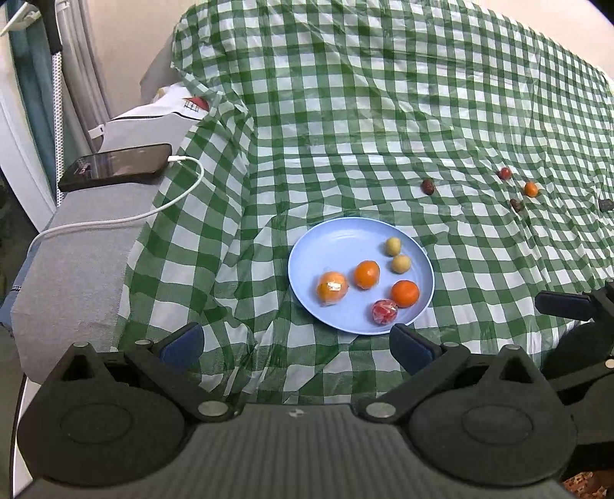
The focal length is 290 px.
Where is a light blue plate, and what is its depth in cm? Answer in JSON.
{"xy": [338, 238], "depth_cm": 43.0}
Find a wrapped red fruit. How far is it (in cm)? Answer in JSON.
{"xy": [385, 312], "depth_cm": 32.5}
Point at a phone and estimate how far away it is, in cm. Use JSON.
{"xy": [115, 167], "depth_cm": 29.9}
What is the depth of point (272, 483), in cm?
3.8
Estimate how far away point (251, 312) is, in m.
0.36
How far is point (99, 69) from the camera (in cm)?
63.5
